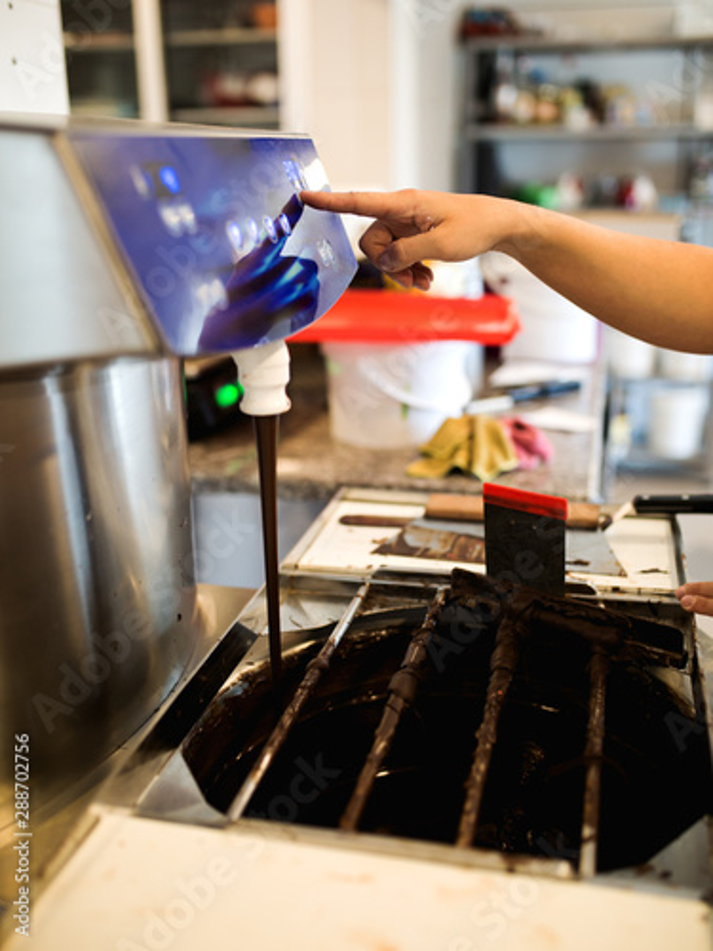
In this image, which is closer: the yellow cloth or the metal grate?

metal grate

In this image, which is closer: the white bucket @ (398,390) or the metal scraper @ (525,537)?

metal scraper

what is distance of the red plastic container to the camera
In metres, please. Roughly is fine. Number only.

2.1

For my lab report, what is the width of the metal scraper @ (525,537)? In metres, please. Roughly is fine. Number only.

0.1

